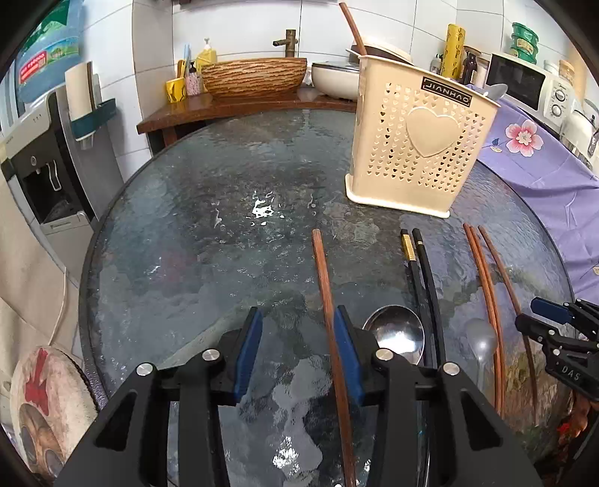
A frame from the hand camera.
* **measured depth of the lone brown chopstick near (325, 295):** 16.5 cm
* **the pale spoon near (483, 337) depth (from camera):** 14.0 cm
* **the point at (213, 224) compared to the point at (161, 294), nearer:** the point at (161, 294)
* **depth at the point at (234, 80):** 54.4 cm
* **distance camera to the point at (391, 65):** 12.8 cm
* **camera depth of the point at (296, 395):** 12.0 cm
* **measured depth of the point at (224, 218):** 22.2 cm
